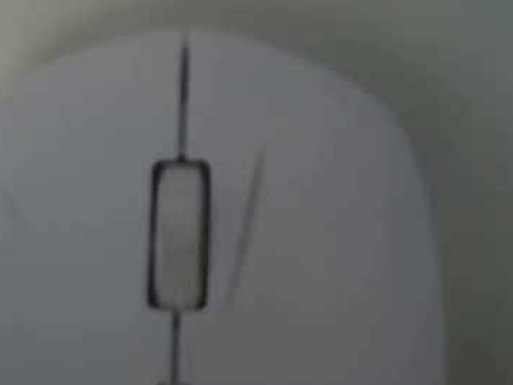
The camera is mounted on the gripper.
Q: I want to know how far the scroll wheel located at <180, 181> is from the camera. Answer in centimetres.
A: 9.8 cm
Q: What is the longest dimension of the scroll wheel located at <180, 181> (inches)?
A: 0.7 in
